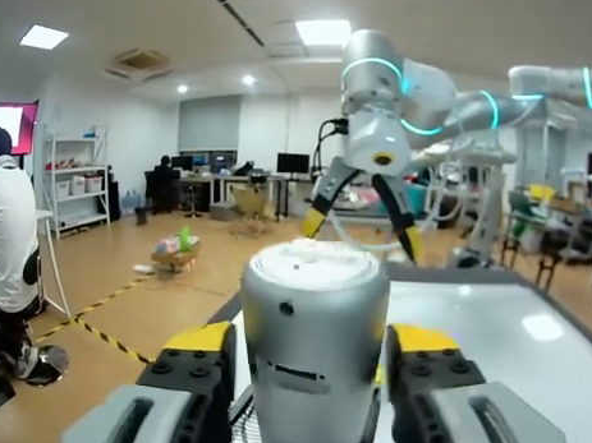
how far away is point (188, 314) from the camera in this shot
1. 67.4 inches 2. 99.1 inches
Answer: 1
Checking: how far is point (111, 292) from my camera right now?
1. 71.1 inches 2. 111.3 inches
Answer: 1
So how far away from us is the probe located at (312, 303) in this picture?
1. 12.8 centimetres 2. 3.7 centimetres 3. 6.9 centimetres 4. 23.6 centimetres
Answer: 3
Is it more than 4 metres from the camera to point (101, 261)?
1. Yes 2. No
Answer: 2
